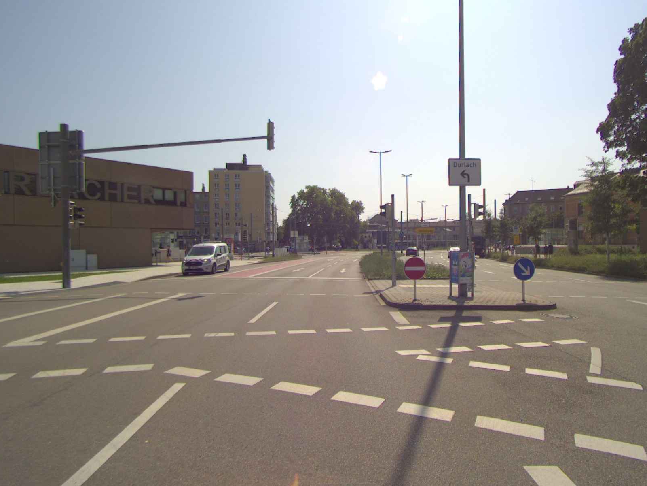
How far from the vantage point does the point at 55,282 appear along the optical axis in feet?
53.6

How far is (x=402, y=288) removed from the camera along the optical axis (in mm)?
12564

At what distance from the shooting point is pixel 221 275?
19.1m

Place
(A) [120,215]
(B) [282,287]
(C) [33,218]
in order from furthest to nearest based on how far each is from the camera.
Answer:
(A) [120,215] → (C) [33,218] → (B) [282,287]

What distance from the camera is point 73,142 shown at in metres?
16.6

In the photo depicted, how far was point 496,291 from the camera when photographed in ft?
37.4

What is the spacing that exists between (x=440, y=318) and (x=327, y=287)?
615cm

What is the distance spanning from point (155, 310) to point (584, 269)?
82.8 feet

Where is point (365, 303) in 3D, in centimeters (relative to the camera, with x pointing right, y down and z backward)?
(110, 150, -1032)

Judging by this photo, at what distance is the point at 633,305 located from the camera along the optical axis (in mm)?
9798

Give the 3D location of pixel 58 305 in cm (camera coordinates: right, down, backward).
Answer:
(-617, 140, -972)

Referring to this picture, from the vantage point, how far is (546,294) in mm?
11824

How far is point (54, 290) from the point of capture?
1419 cm

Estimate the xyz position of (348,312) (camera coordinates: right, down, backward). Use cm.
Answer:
(56, 144, -850)

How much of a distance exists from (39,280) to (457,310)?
55.2 feet

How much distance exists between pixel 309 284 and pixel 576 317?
28.6 ft

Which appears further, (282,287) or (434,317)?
(282,287)

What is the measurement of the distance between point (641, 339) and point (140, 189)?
32078 mm

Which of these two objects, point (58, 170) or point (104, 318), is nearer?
point (104, 318)

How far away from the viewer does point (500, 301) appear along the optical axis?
9745 millimetres

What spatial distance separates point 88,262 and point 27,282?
1279 cm

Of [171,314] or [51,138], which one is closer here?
[171,314]

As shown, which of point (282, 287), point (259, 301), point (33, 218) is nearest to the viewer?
point (259, 301)
